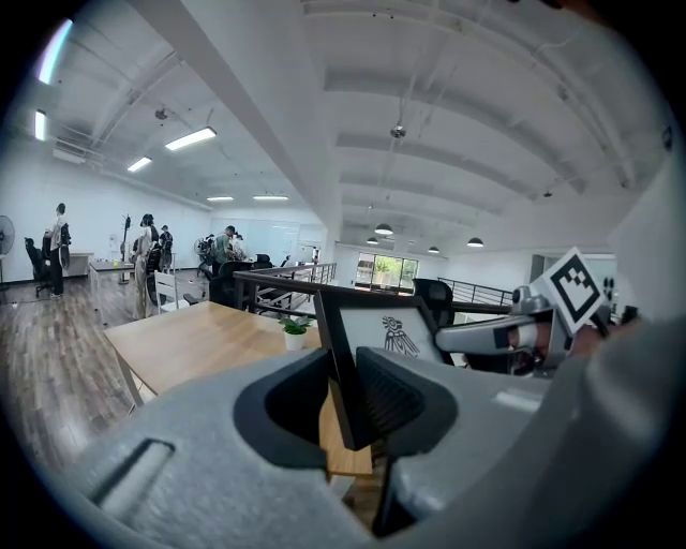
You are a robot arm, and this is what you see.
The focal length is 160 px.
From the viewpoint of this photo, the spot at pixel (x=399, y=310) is sixteen centimetres away.
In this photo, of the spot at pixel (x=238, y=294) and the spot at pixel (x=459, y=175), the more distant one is the spot at pixel (x=459, y=175).
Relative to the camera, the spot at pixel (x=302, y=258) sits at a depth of five hundred eighty-two centimetres.
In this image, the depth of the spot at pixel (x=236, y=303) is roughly one hundred sixteen centimetres.
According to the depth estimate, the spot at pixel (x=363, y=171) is four hundred thirteen centimetres from the camera.
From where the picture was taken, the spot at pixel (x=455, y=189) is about four hundred five centimetres away.
